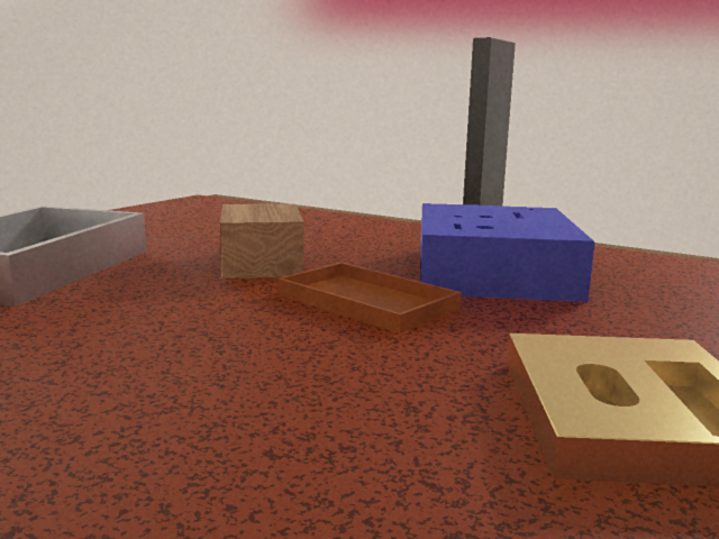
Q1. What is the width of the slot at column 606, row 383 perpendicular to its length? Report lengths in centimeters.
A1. 2.3

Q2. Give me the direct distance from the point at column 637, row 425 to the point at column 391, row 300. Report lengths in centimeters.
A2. 26.2

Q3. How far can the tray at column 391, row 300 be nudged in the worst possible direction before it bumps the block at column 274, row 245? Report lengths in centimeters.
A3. 2.6

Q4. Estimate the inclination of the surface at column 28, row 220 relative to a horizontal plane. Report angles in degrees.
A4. 90

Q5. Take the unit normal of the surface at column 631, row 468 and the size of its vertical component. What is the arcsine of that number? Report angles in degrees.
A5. 0

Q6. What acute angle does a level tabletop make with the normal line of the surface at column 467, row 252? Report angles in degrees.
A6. 0

